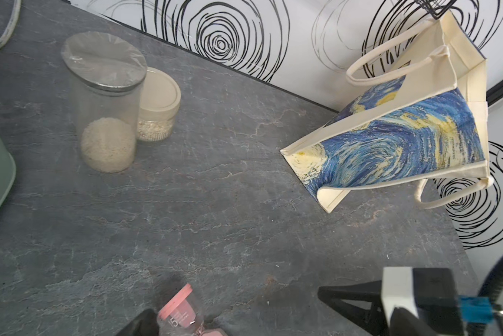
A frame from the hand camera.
<question>Tell me if the tall jar seen at (106, 63) would slide into a 10 centimeters opening without touching the sides. (Y/N)</question>
<answer>Y.</answer>
